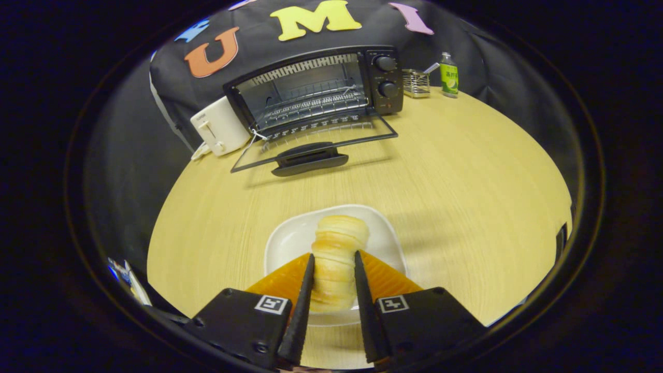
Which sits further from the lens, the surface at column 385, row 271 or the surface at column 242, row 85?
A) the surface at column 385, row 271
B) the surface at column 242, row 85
B)

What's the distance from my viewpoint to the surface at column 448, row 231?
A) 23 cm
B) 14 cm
B)

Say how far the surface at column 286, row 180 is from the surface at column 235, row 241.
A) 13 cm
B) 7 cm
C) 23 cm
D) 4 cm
A)

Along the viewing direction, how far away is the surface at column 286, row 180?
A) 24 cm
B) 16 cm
A)

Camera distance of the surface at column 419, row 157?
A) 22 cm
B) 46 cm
A)

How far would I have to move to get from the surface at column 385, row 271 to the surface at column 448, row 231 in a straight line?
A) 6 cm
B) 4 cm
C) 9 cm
C)

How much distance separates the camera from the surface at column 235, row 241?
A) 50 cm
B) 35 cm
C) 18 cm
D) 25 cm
C)

